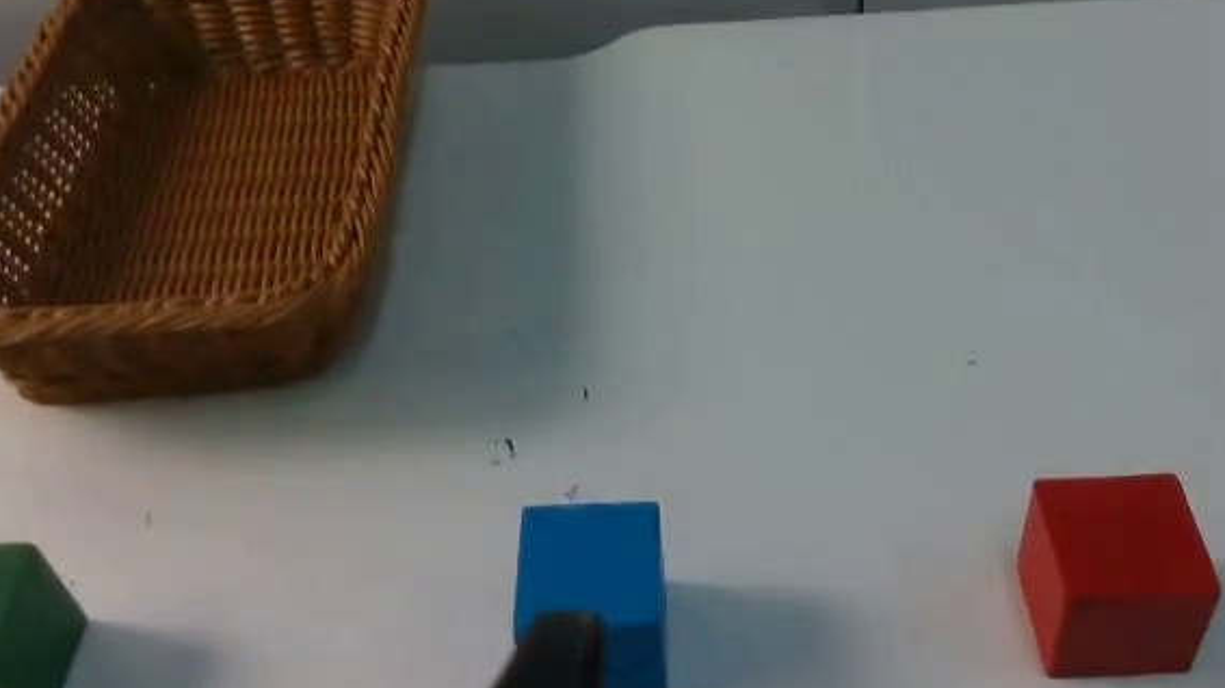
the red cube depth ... 427 mm
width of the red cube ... 67 mm
